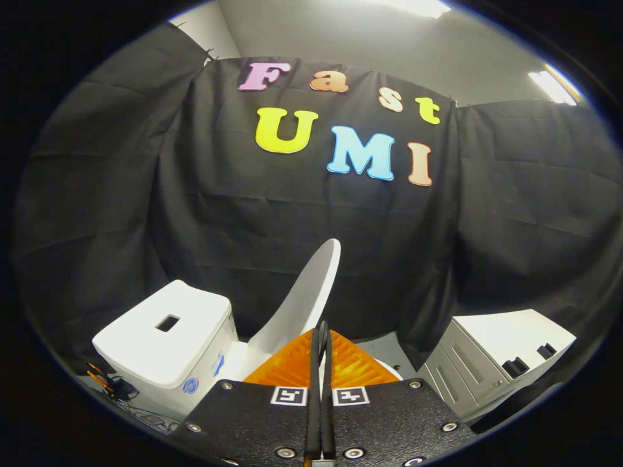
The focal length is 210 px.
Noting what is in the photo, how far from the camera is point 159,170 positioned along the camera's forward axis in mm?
814

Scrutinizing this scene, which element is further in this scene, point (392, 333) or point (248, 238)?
point (392, 333)

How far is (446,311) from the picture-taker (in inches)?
39.02

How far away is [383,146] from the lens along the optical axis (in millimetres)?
1021

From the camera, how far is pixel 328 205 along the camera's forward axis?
1.055 m

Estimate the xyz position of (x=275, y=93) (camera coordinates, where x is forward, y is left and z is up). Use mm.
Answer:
(930, 229, 935)

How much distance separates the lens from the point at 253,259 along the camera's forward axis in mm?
1074

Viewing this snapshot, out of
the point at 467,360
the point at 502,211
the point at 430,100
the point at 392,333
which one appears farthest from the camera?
the point at 392,333

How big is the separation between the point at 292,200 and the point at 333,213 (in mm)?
222

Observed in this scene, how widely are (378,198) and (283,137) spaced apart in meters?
0.632

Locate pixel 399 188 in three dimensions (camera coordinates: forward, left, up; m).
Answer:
(1.063, -0.483, 0.290)

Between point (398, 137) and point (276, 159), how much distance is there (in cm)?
71.0

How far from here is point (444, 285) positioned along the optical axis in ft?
3.472

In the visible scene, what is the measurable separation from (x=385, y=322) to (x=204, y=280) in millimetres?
1214

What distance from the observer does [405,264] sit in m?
1.152

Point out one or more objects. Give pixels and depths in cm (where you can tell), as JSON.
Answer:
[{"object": "black cloth wall", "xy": [229, 214], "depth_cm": 101.0}, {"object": "white cabinet", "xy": [492, 359]}, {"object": "white toilet tank", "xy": [164, 340]}, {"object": "toilet lid", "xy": [305, 296]}]

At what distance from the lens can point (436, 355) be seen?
1.703 ft
